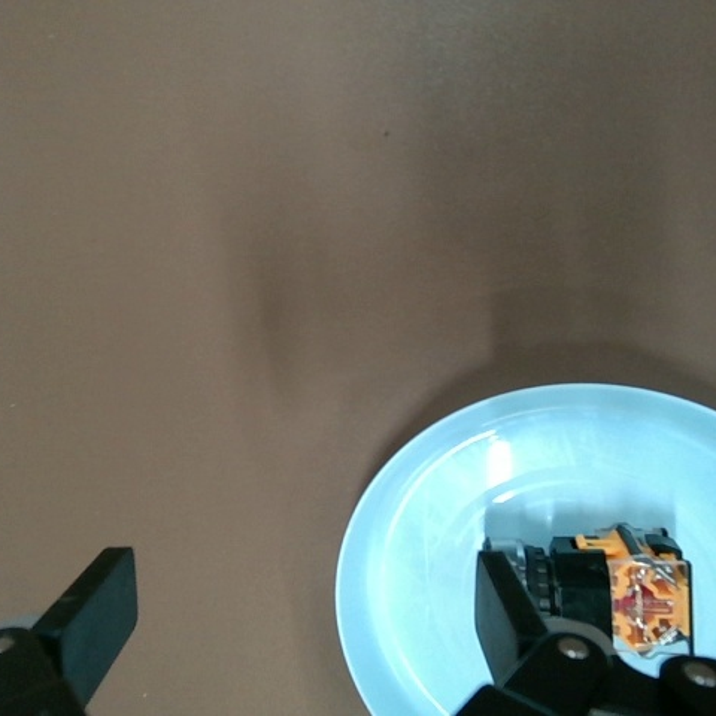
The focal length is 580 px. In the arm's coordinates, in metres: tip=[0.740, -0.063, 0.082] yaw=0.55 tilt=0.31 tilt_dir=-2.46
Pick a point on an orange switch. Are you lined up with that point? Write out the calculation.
Orange switch: at (604, 583)
Going straight down, the gripper lands at: (365, 503)
Error right in the image ≈ 0.086 m
Error up in the image ≈ -0.017 m
Image right, in the arm's axes = (cos(yaw), sin(yaw)) = (cos(0.55), sin(0.55)) = (0.853, 0.523)
Image up, in the arm's axes = (-sin(yaw), cos(yaw)) = (-0.523, 0.853)
Move = error right × image right + error up × image up = 0.086 × (0.853, 0.523) + (-0.017) × (-0.523, 0.853) = (0.082, 0.030) m
Goal = tip + move = (0.740, -0.063) + (0.082, 0.030) = (0.822, -0.033) m
Distance to move = √(0.082² + 0.030²) = 0.087 m
Lined up (within 0.02 m)? 0.087 ≥ 0.02, so no
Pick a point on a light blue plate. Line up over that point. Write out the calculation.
Light blue plate: at (427, 507)
Going straight down, the gripper lands at: (365, 503)
Error right in the image ≈ 0.022 m
Error up in the image ≈ -0.004 m
Image right, in the arm's axes = (cos(yaw), sin(yaw)) = (cos(0.55), sin(0.55)) = (0.853, 0.523)
Image up, in the arm's axes = (-sin(yaw), cos(yaw)) = (-0.523, 0.853)
Move = error right × image right + error up × image up = 0.022 × (0.853, 0.523) + (-0.004) × (-0.523, 0.853) = (0.021, 0.008) m
Goal = tip + move = (0.740, -0.063) + (0.021, 0.008) = (0.761, -0.055) m
Distance to move = √(0.021² + 0.008²) = 0.022 m
Lined up to begin with (within 0.02 m)? 0.022 ≥ 0.02, so no
